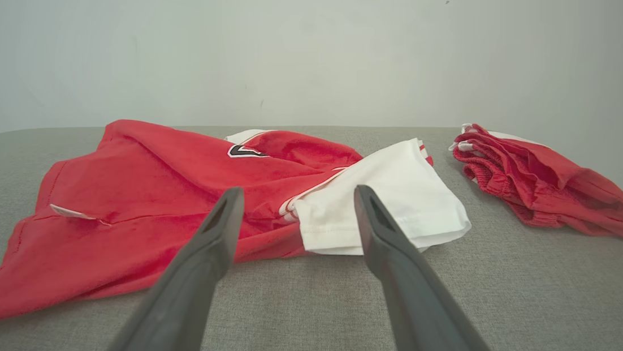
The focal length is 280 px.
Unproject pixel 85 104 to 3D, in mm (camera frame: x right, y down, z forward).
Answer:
(-558, -176, 671)

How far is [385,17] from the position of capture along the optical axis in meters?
0.57

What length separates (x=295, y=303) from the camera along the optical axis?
0.20m

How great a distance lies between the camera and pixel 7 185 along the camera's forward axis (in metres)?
0.32

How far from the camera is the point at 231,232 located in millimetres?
93

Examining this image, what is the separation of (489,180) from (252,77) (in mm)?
518

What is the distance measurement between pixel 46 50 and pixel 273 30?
533 mm

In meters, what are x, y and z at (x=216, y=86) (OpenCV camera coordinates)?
(-0.219, -0.206, 0.643)

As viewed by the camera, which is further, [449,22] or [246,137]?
[449,22]

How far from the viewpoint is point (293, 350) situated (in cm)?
17.3

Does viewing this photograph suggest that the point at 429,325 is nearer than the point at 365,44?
Yes

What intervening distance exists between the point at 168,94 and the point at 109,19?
184mm

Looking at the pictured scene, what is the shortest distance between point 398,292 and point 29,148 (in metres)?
0.58

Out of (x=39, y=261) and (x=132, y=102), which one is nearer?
(x=39, y=261)

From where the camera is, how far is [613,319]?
186mm

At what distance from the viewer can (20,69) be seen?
0.63 m

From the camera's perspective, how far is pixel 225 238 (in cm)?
8.6

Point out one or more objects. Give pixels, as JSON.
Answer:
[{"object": "sleeve", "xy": [392, 200]}]
